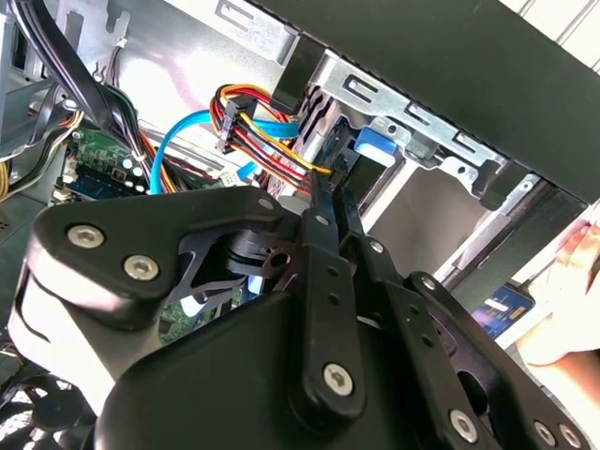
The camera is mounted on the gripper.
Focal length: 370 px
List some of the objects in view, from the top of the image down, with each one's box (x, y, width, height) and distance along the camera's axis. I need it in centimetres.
black cable bundle: [8, 0, 105, 129]; 14.9 cm
black cable bundle: [26, 84, 33, 63]; 21.2 cm
multicolored power cable: [209, 84, 122, 106]; 15.3 cm
green circuit board: [75, 128, 55, 54]; 29.8 cm
black cable bundle: [9, 129, 55, 63]; 30.2 cm
blue solid state drive: [472, 285, 63, 53]; 40.4 cm

